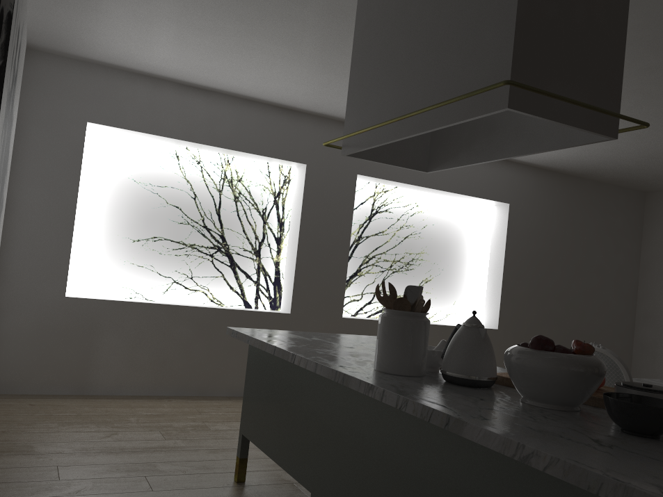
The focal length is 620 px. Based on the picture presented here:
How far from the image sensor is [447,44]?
5.94 ft

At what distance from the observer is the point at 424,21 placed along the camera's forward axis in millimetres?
1939

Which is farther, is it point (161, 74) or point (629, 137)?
point (629, 137)

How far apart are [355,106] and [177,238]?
3165 millimetres

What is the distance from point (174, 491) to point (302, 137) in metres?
3.19

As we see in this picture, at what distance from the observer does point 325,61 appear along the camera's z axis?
12.8ft

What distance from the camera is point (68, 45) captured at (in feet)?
13.5

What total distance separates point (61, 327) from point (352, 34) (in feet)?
9.27

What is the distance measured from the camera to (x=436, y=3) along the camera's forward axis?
6.20 feet

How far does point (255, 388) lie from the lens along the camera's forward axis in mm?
2842

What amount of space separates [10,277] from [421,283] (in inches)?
146

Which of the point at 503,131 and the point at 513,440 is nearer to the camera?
the point at 513,440

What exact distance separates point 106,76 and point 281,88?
1.27m

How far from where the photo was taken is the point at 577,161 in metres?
5.92

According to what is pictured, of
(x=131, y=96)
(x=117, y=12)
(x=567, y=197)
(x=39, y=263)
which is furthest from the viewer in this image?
(x=567, y=197)

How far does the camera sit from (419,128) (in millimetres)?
1893

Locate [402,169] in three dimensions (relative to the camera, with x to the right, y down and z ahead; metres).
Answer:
(0.65, -0.72, 5.62)

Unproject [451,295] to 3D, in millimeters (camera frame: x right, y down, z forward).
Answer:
(1235, 489, 6379)

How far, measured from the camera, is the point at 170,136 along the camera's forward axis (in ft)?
15.4

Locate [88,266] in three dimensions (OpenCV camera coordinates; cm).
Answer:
(-190, 14, 481)

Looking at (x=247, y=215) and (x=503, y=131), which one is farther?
(x=247, y=215)

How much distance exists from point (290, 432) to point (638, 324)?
583cm

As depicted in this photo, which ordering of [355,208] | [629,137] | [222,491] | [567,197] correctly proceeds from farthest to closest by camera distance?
[567,197] > [355,208] > [629,137] > [222,491]
